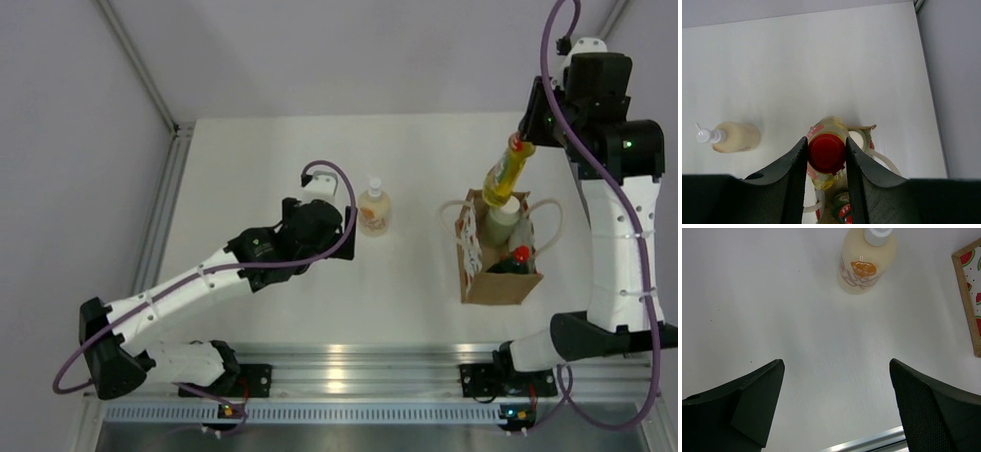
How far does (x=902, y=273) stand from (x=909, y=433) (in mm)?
340

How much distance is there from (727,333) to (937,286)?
428mm

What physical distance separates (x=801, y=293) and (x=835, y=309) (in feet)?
0.241

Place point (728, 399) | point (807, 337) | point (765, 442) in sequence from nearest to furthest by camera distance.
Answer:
1. point (728, 399)
2. point (765, 442)
3. point (807, 337)

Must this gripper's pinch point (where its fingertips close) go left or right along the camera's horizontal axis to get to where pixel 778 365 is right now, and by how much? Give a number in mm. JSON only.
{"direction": "left", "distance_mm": 43}

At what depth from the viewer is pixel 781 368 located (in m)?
0.146

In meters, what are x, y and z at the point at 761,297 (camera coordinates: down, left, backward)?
(-0.081, 0.138, -0.346)

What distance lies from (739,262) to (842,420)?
360 millimetres

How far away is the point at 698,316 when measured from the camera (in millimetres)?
335

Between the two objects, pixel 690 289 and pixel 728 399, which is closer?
pixel 728 399

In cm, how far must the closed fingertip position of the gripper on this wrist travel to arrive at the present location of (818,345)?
20.2

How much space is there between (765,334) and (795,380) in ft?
0.336

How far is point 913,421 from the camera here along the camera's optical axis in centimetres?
10.1

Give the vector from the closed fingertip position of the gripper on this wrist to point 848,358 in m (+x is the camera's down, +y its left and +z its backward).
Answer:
(0.016, -0.026, -0.202)

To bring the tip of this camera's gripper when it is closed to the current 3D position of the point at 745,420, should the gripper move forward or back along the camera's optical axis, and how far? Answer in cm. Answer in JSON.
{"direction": "back", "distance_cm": 5.7}

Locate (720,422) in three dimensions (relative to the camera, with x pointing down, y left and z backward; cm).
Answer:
(3.3, 4.6, -7.3)

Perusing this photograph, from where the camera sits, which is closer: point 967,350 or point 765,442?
point 765,442

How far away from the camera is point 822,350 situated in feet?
1.145

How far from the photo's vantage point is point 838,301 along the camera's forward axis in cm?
35.7

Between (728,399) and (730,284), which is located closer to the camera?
(728,399)

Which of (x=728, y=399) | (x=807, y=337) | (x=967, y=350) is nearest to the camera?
(x=728, y=399)

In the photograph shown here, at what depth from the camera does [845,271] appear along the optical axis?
0.950 feet

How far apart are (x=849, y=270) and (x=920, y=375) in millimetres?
213

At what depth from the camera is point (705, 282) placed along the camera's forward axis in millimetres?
340

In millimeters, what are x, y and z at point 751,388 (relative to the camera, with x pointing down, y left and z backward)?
(26, 45, -98)

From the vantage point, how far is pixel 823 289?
0.357m

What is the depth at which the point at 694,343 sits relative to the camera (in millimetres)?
332
